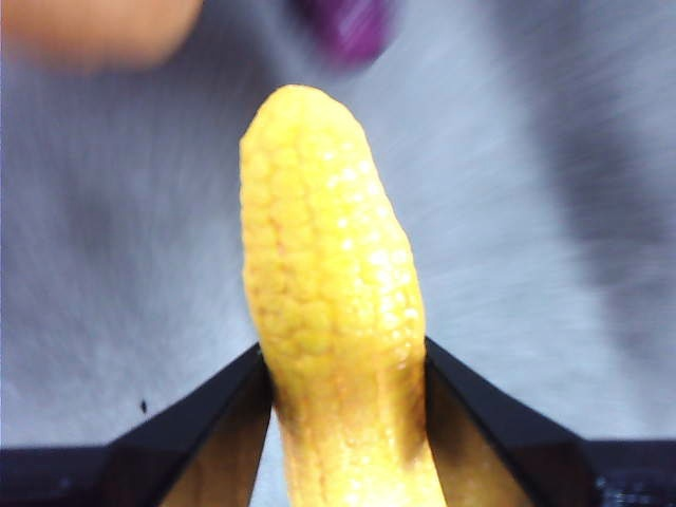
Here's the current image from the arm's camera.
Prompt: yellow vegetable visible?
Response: Yes.

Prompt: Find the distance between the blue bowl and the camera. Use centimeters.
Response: No blue bowl in this image.

